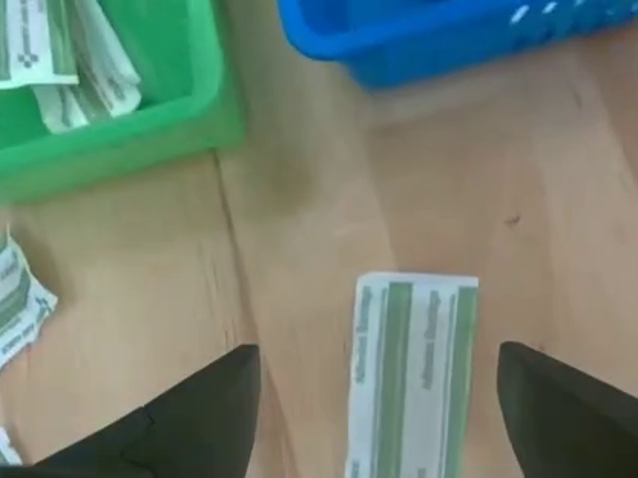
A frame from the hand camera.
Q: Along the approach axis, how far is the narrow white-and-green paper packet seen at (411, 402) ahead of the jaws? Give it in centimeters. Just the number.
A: 3.0
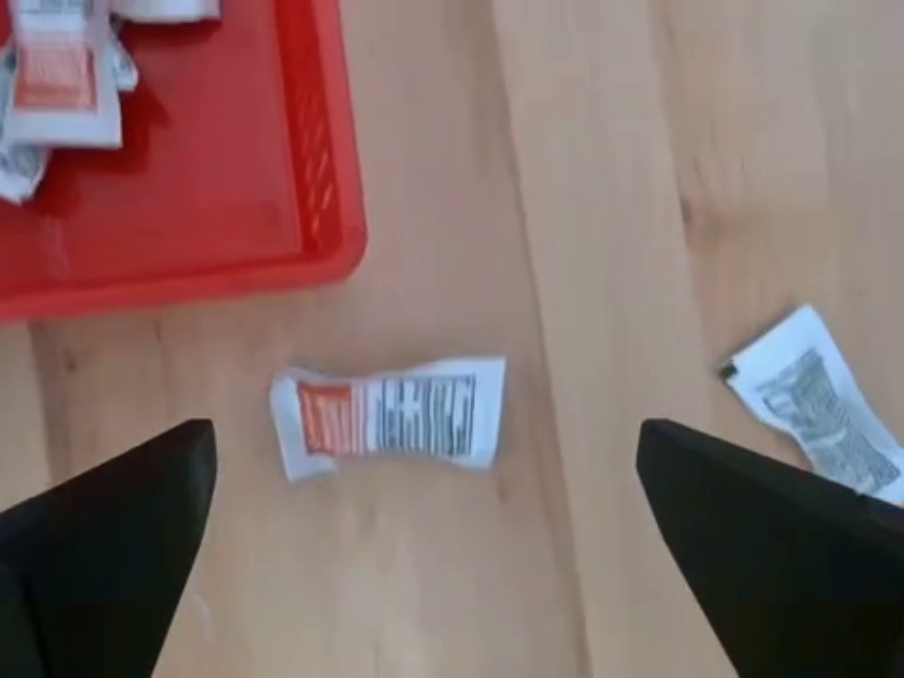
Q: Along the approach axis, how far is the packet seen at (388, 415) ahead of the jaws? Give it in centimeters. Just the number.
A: 4.9
